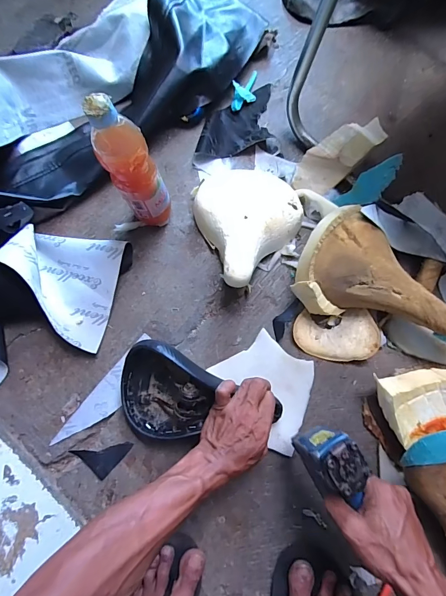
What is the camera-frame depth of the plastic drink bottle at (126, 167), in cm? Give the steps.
Edges: (93, 93), (159, 226)
Real size across the line of sight ≈ 21.3 cm
Size in the image = √((159 − 93)² + (226 − 93)²) = 148 px
Focal length ≈ 350 px
Depth = focal length × real size ÷ size in the image = 350 × 21.3 ÷ 148 = 50.4 cm
